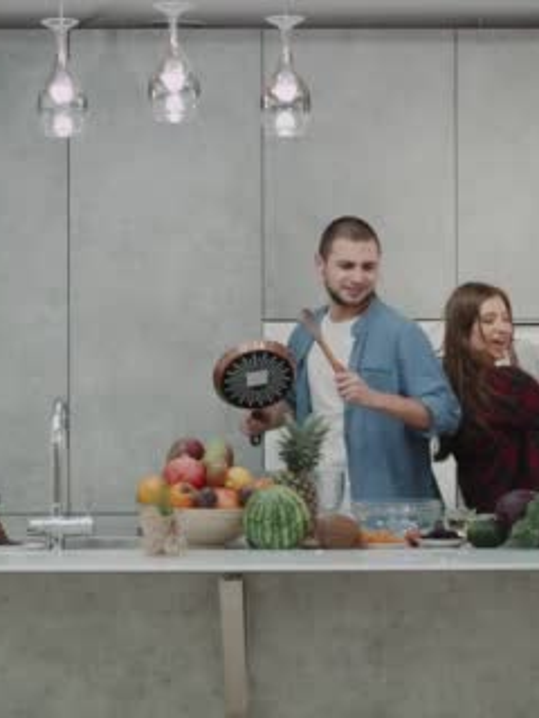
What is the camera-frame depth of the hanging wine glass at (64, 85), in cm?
428.5
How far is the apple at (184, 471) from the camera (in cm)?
428.1
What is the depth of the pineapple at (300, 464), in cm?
432.4
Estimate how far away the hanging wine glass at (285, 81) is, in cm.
431.2
